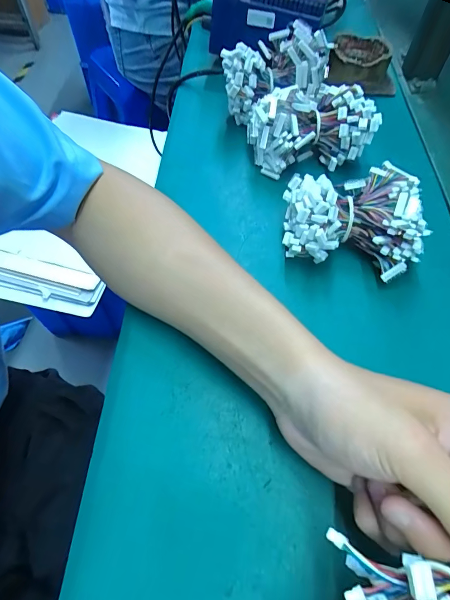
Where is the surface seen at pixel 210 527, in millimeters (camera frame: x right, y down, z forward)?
(-9, 140, 212)

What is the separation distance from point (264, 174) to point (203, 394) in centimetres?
24.8

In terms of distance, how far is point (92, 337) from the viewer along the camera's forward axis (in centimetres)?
104.8

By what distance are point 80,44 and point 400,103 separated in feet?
4.291

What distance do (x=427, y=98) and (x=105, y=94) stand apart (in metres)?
1.066

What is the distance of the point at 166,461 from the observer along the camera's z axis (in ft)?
0.754

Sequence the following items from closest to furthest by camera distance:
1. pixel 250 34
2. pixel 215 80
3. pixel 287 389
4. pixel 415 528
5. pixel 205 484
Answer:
pixel 415 528
pixel 287 389
pixel 205 484
pixel 215 80
pixel 250 34

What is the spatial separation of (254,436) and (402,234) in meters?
0.194

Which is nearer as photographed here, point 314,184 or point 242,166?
point 314,184

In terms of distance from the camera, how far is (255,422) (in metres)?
0.243

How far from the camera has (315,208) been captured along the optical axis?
283 mm

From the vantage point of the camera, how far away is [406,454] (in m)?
0.145

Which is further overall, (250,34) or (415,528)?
(250,34)

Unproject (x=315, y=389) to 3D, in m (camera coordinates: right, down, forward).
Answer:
(0.047, 0.047, 0.179)

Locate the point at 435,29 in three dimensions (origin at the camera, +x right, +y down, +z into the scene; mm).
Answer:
(251, -322, 410)

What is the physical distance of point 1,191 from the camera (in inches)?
8.76

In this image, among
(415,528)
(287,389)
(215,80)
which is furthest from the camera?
(215,80)

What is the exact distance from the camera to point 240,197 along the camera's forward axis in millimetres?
356

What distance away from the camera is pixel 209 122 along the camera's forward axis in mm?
451

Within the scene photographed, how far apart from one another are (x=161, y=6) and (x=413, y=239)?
34.85 inches

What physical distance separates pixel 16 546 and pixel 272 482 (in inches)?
9.26

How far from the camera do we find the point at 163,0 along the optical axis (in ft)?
2.581
